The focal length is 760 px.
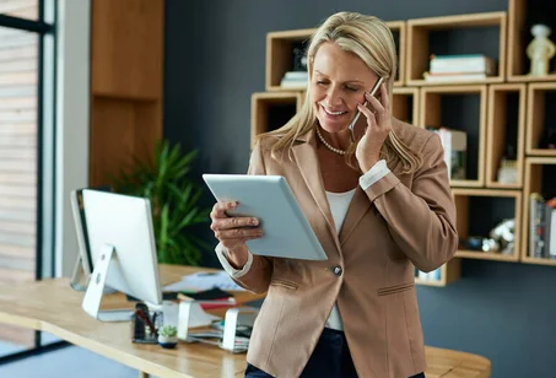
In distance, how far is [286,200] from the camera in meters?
1.35

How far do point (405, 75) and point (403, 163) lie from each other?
9.54 ft

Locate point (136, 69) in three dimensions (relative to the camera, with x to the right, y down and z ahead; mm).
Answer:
(-980, -831, 5247)

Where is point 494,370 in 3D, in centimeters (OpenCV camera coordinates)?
(121, 102, 430)

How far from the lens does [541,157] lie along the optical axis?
12.7ft

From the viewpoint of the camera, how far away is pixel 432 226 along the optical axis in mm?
1339

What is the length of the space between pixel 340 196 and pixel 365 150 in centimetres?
13

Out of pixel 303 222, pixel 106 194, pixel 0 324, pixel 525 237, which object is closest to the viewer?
pixel 303 222

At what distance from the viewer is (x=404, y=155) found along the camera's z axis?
142cm

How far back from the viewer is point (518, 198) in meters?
3.89

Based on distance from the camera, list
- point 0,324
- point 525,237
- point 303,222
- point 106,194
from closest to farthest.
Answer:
point 303,222 → point 106,194 → point 525,237 → point 0,324

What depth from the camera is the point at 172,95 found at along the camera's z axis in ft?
18.0

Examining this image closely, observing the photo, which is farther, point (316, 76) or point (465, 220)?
point (465, 220)

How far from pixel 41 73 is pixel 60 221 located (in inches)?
37.3

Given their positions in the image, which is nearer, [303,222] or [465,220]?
[303,222]

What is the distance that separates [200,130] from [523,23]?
7.55ft

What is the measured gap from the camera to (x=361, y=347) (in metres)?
1.35

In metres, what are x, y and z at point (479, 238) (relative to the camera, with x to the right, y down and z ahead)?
(1.08, 0.27, 4.14)

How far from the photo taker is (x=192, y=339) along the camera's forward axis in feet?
7.58

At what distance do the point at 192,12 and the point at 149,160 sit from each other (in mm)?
1089

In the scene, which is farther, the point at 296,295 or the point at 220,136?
the point at 220,136

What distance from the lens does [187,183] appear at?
5330 mm

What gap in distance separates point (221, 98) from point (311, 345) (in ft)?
13.3
